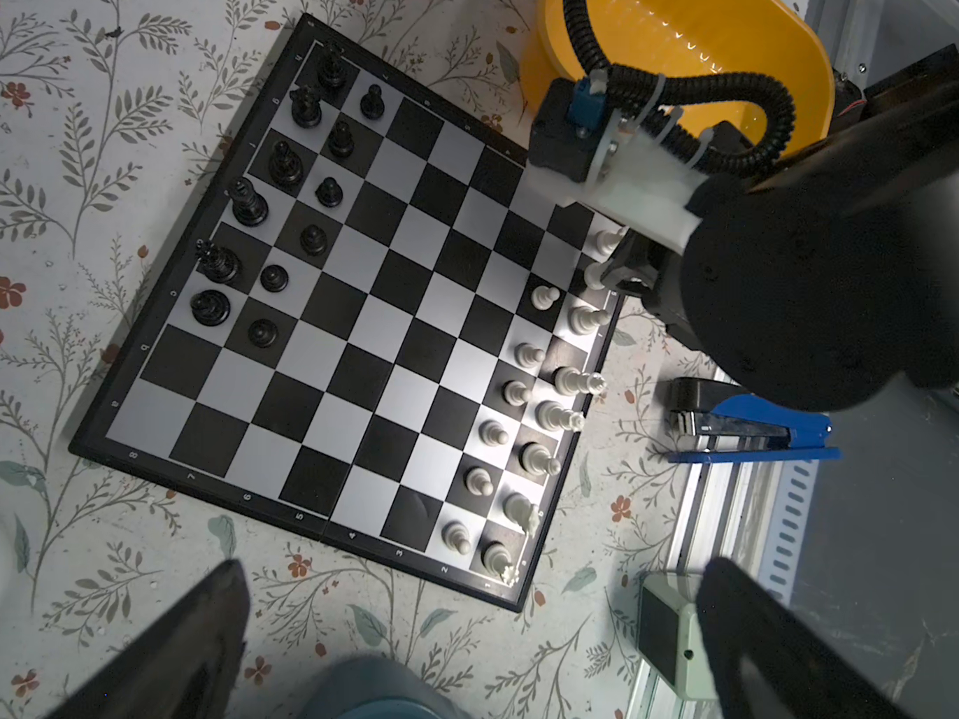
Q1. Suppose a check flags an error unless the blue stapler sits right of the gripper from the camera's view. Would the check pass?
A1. yes

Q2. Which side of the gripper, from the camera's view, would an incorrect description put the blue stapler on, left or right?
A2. left

